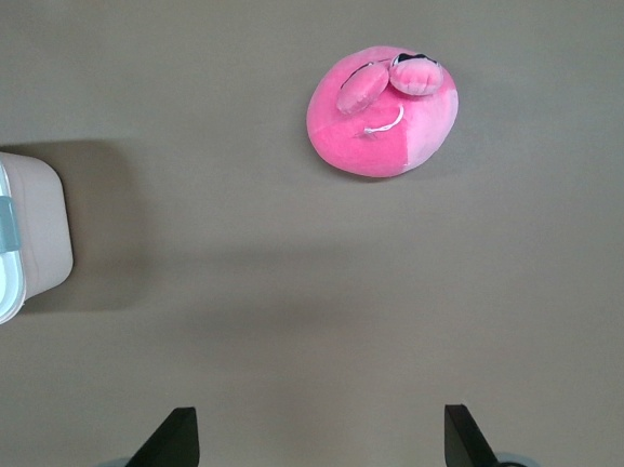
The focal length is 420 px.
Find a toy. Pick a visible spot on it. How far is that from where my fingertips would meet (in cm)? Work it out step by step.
Where the fingertips would meet: at (321, 413), depth ≈ 16.4 cm
Toy: at (384, 107), depth ≈ 45.1 cm
Ahead = object depth - fingertip depth = 45.1 - 16.4 = 28.7 cm
Right of the fingertips ≈ 4.9 cm
Down from the fingertips ≈ -22.6 cm
Total distance = √(ahead² + right² + down²) = √(28.7² + 4.9² + (-22.6)²) = 36.9 cm
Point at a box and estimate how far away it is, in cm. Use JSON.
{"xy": [37, 231], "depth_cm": 56.1}
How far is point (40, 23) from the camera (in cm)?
58.5
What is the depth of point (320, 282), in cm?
64.1
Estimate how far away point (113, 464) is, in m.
0.69
